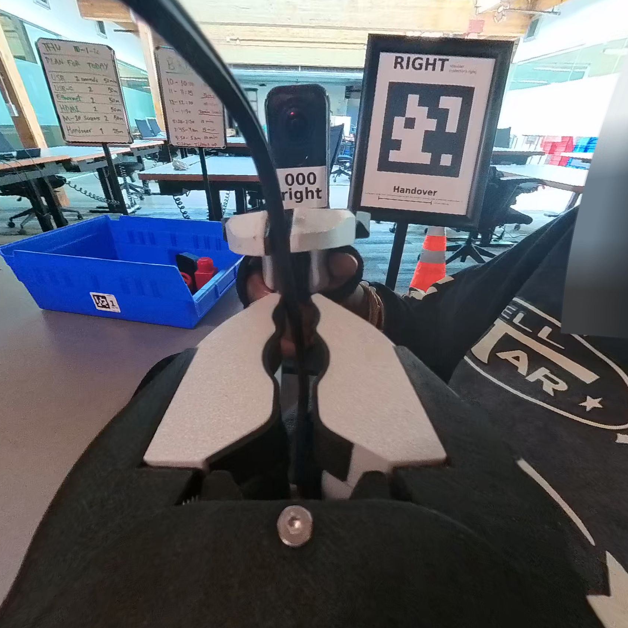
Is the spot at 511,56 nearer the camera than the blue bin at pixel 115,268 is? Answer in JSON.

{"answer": false}

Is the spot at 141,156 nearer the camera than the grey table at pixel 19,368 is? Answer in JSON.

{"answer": false}

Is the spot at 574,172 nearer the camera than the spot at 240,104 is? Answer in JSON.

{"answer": false}

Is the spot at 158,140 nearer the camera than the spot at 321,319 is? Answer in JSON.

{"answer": false}

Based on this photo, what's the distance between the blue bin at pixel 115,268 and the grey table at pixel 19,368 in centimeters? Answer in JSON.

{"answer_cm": 16}

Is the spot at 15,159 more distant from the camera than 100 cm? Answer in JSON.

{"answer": true}

